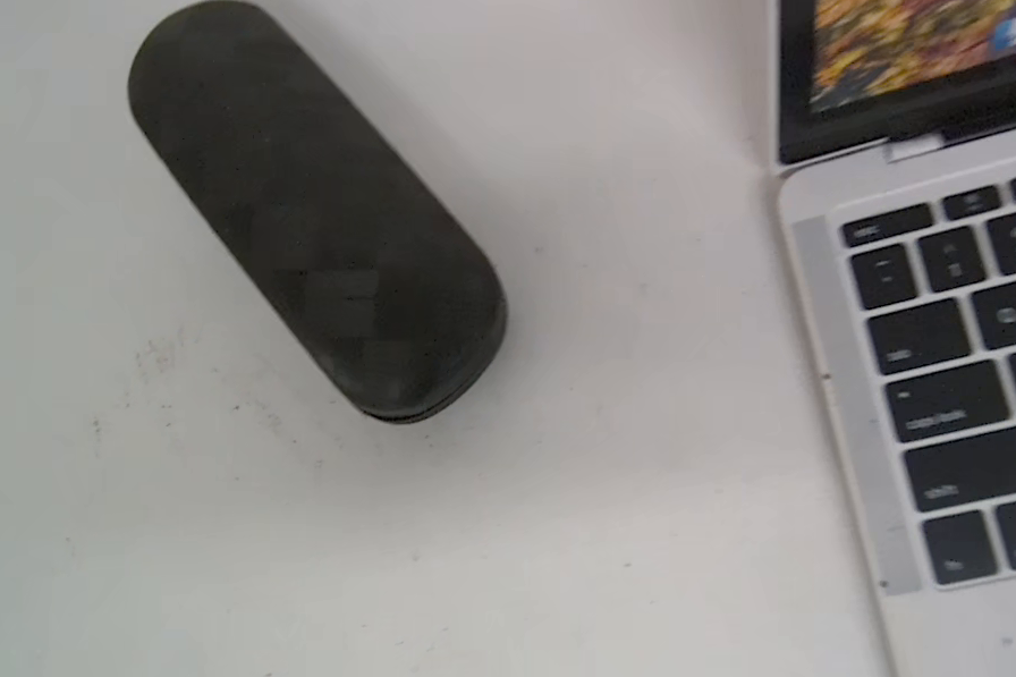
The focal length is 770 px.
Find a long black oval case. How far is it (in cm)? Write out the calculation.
Location: (315, 206)
Edges: (242, 267), (388, 143)
Size in pixels = √((388 − 242)² + (267 − 143)²) = 192 px
True size ≈ 5.7 cm
Distance from the camera = focal length × true size / size in pixels = 770 × 5.7 / 192 = 22.9 cm
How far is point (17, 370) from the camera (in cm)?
28.8
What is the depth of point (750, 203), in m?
0.241
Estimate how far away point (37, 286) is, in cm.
29.2
